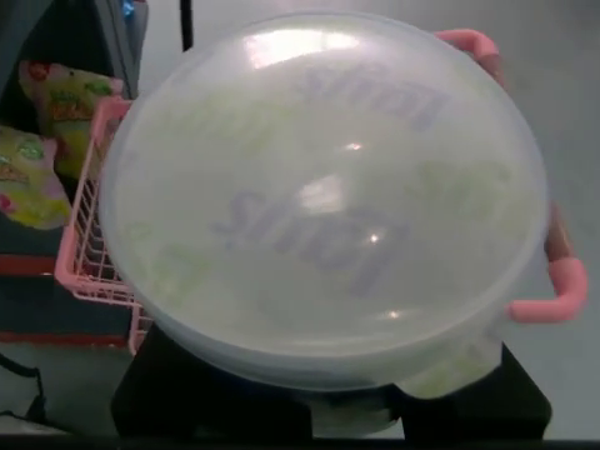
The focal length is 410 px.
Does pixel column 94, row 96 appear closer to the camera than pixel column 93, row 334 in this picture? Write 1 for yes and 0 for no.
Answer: 1
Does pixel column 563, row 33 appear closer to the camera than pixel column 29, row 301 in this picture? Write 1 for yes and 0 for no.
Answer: 0
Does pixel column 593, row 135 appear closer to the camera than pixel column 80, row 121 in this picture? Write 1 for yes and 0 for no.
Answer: 0
